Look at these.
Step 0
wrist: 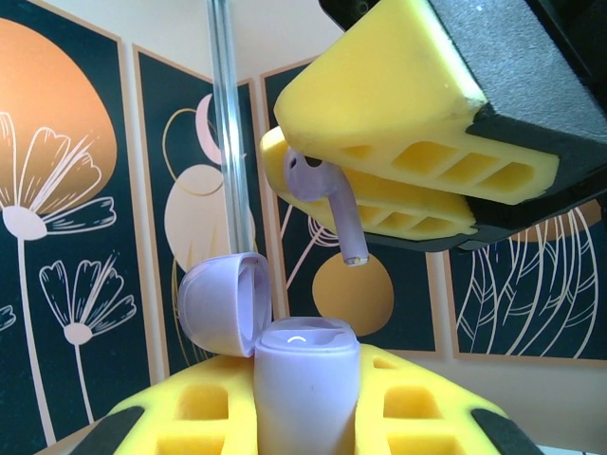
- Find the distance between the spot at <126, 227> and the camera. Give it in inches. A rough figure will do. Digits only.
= 25
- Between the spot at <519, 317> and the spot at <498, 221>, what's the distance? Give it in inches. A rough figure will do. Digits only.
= 25
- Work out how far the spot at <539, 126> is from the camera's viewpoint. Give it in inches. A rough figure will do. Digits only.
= 3
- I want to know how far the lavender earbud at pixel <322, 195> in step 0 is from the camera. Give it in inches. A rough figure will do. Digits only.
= 3
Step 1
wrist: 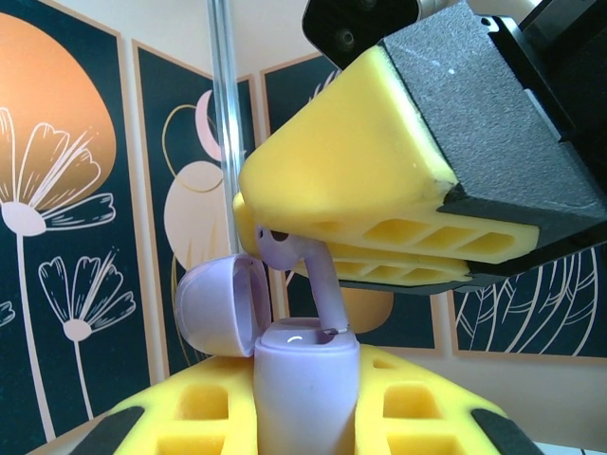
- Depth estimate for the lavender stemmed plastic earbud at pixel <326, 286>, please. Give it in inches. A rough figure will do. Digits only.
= 3
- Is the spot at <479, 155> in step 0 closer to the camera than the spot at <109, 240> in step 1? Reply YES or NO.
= YES
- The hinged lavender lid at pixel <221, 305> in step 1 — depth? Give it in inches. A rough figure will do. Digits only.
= 3
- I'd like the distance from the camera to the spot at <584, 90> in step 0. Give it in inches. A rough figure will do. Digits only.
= 3
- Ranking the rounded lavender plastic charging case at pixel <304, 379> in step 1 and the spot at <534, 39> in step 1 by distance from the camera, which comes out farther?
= spot at <534, 39> in step 1
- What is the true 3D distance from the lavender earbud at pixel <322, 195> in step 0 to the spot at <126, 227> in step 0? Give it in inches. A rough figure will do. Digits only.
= 24
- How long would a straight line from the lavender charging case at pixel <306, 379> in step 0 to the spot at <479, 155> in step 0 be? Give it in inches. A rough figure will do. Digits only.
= 2
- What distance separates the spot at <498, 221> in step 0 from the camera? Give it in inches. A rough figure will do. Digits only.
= 4
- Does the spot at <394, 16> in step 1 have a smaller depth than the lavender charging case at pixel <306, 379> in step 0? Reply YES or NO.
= NO
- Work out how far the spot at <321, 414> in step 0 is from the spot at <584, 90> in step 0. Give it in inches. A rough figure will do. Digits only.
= 3
